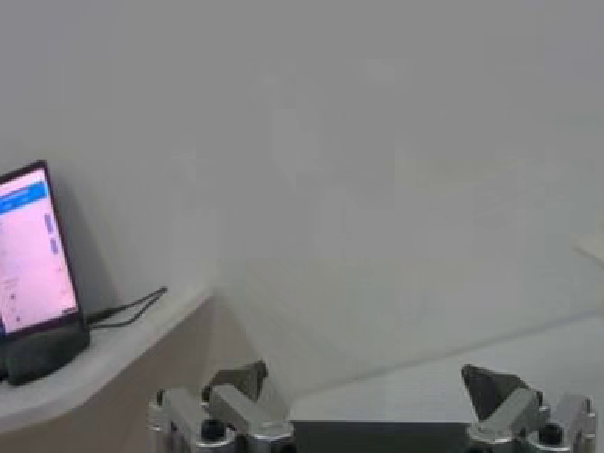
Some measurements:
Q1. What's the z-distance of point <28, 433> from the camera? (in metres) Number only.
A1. 0.888

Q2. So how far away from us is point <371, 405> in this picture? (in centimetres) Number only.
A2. 66.1

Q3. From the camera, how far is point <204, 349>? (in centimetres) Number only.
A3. 79.7

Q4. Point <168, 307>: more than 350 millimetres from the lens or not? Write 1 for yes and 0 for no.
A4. 1

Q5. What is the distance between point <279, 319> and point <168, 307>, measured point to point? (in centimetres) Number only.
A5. 16.1

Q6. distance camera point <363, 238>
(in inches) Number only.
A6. 28.3

